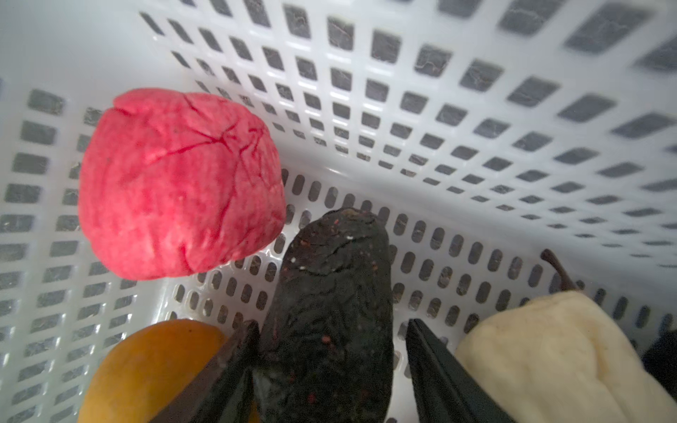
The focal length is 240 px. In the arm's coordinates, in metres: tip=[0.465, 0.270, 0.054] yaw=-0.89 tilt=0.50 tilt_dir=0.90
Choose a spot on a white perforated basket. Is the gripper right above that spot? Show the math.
White perforated basket: at (483, 119)
Spot straight below the gripper: (330, 337)
Offset right in the image ≈ 0.043 m
Offset up in the image ≈ 0.069 m
Image right, in the arm's axes = (cos(yaw), sin(yaw)) = (cos(-0.89), sin(-0.89)) = (0.629, -0.777)
Image up, in the arm's axes = (-sin(yaw), cos(yaw)) = (0.777, 0.629)
Move = offset right × image right + offset up × image up = 0.043 × (0.629, -0.777) + 0.069 × (0.777, 0.629) = (0.081, 0.010) m
Goal = tip + move = (0.465, 0.270) + (0.081, 0.010) = (0.546, 0.280) m
Distance to move = √(0.081² + 0.010²) = 0.082 m
Lined up (within 0.02 m)? 0.082 ≥ 0.02, so no
